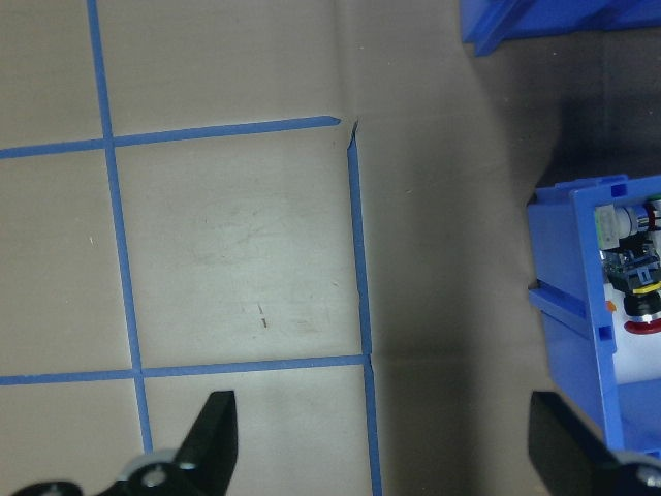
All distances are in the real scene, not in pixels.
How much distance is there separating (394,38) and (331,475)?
0.442 meters

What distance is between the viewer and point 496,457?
19.14 inches

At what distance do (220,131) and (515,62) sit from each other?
0.288 m

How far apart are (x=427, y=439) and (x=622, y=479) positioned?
1.374ft

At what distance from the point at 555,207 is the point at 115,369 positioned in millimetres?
453

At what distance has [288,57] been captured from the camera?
45.7cm

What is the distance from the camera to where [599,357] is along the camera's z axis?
1.104 feet

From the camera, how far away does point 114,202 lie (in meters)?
0.483

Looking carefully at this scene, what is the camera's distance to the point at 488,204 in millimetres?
460

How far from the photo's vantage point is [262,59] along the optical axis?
459 millimetres

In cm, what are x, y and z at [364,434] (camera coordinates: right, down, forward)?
(3.0, 19.2, 49.3)

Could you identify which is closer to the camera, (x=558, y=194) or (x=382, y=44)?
(x=558, y=194)

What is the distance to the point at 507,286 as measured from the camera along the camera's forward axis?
46.7 cm

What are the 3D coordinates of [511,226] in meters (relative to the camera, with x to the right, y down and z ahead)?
(0.170, -0.021, 0.461)

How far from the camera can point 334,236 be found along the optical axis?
0.473m

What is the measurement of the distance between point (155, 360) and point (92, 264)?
0.118 metres

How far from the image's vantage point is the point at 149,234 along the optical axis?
484mm

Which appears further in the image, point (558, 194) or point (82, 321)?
point (82, 321)

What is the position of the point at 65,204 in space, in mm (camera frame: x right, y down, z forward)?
(-274, -45, 487)

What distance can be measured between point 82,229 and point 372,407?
13.70 inches

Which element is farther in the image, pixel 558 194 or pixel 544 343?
pixel 544 343
